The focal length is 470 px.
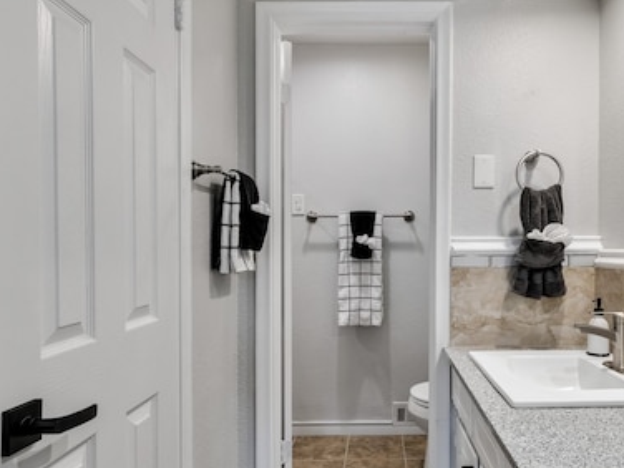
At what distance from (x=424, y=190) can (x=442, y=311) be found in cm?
121

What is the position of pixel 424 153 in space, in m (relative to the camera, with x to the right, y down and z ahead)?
(0.70, -0.50, 2.82)

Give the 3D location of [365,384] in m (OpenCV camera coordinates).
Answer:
(0.35, 0.94, 2.87)

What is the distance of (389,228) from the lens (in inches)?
112

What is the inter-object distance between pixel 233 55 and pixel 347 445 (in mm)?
2193

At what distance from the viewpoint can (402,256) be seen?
2847 mm

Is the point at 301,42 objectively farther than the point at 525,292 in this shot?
Yes

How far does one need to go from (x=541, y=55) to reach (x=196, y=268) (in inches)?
58.9

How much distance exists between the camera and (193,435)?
4.72 feet

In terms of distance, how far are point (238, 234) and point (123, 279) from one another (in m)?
0.54

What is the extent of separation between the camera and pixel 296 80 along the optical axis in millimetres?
2912

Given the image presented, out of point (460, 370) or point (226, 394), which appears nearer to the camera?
point (460, 370)

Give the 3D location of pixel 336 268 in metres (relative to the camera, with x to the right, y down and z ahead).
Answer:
(0.16, 0.21, 2.89)

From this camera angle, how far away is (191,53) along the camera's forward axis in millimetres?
1416

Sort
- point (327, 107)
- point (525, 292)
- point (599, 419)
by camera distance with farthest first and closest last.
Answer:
point (327, 107)
point (525, 292)
point (599, 419)

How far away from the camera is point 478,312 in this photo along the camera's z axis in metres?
1.74

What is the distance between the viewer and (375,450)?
2.65 meters

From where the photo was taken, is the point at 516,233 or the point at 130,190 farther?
the point at 516,233

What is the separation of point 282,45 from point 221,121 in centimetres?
49

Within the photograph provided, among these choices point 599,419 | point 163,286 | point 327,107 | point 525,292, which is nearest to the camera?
point 599,419

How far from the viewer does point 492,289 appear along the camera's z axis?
174 centimetres

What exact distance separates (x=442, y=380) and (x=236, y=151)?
1191 millimetres

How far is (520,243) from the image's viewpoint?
5.64 ft
